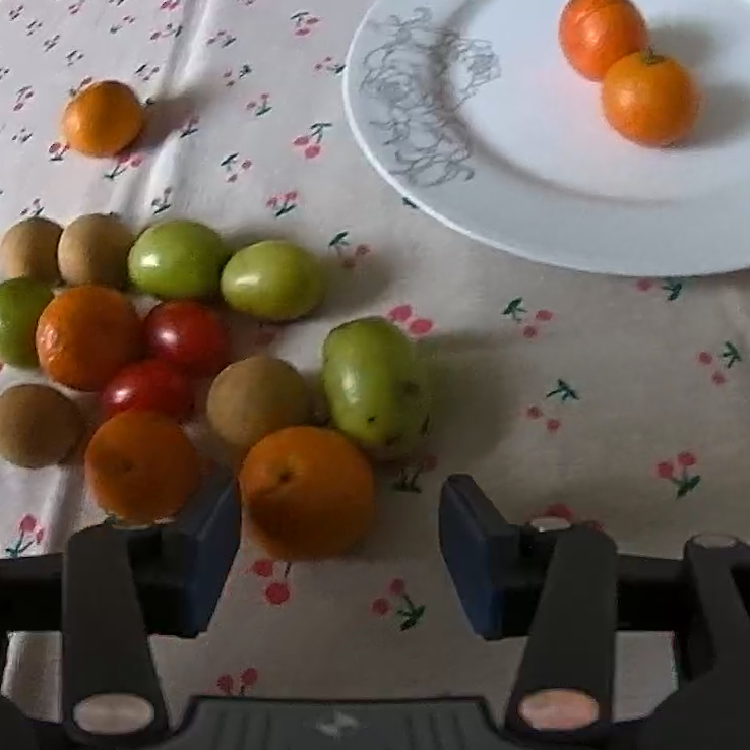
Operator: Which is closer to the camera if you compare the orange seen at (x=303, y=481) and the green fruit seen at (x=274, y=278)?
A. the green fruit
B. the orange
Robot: B
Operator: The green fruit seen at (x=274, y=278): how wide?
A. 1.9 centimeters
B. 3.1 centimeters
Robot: B
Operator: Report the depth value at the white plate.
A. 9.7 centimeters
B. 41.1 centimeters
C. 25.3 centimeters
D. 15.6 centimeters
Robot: C
